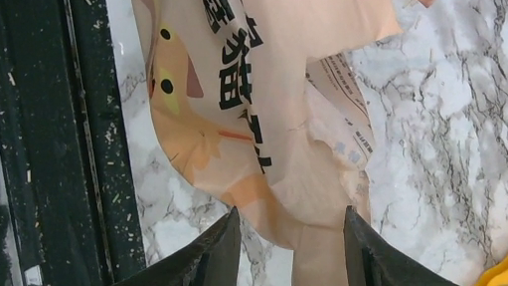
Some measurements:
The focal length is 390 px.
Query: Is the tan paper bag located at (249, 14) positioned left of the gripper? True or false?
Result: true
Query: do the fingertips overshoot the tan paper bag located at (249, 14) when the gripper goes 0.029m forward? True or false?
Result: false
